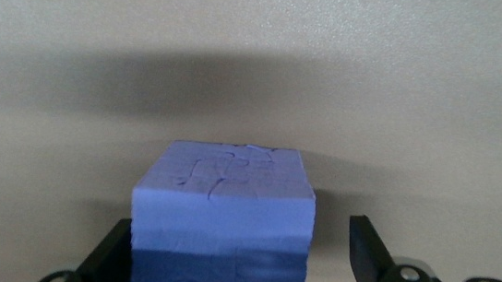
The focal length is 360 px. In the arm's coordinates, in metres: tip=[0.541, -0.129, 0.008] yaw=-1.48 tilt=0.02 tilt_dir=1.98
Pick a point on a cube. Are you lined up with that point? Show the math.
Cube: at (222, 234)
Where the gripper would land: (245, 222)
Gap right in the picture: about -0.004 m
Gap up in the picture: about 0.019 m (measured in the arm's xy plane; from this camera angle, the point appears below the landing spot)
Picture right, in the arm's axes = (cos(yaw), sin(yaw)) = (cos(-1.48), sin(-1.48)) = (0.091, -0.996)
Picture up, in the arm's axes = (-sin(yaw), cos(yaw)) = (0.996, 0.091)
Move = gap right * picture right + gap up * picture up = -0.004 * (0.091, -0.996) + 0.019 * (0.996, 0.091) = (0.019, 0.006) m
Target = tip + move = (0.541, -0.129) + (0.019, 0.006) = (0.560, -0.123) m
Distance to move = sqrt(0.019^2 + 0.006^2) = 0.01992 m
Lined up (within 0.02 m)? 0.01992 < 0.02, so yes
